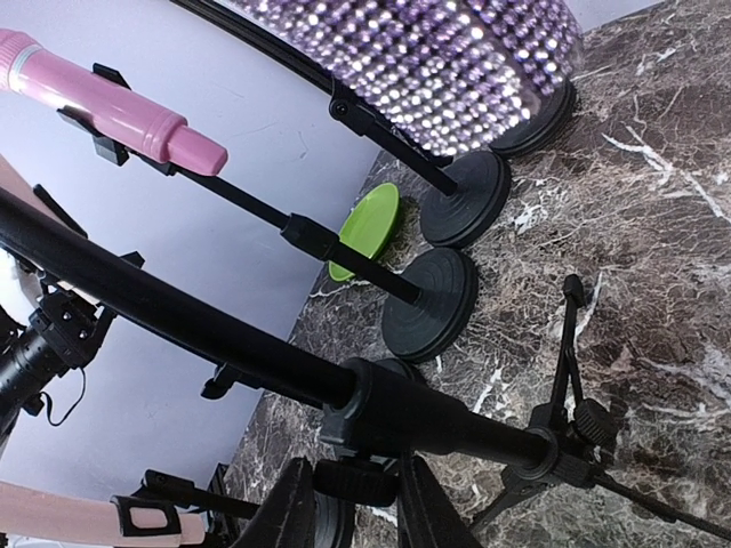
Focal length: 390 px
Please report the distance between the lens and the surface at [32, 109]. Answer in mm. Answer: approx. 465 mm
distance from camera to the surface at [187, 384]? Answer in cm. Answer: approx. 59.8 cm
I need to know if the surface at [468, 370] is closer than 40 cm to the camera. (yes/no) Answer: yes
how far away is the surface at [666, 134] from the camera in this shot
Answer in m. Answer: approx. 0.198 m
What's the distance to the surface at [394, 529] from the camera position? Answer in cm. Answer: approx. 6.3 cm
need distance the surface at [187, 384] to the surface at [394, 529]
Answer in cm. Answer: approx. 62.1 cm
